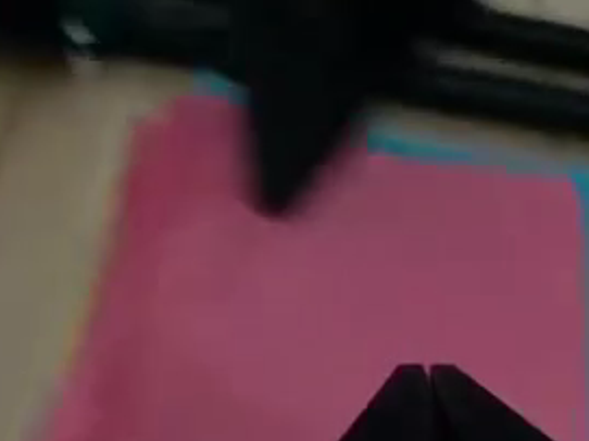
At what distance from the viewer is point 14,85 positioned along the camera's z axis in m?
0.343

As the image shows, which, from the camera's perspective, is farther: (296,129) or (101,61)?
(101,61)

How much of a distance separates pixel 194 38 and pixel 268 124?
0.671 feet

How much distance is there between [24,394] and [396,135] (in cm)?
20.4

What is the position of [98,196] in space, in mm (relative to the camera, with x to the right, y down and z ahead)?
(-82, -9, 312)

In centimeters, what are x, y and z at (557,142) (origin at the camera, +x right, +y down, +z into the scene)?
(13.9, -4.1, 36.2)

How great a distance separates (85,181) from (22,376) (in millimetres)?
91

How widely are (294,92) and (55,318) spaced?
16.3 cm

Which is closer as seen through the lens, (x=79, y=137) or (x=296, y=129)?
(x=296, y=129)

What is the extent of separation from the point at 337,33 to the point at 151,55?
0.233 meters

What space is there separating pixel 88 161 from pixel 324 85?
7.50 inches

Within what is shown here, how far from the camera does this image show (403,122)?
14.05 inches

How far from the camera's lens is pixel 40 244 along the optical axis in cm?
29.5

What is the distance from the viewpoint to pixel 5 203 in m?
0.304

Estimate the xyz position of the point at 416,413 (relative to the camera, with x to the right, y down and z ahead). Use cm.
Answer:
(1.5, 2.3, 8.3)

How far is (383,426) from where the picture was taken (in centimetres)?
7.9

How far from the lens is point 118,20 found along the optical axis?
0.351m

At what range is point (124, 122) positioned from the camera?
337 mm

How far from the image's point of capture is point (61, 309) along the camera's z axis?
0.913 feet

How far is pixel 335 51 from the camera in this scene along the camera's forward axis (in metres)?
0.151
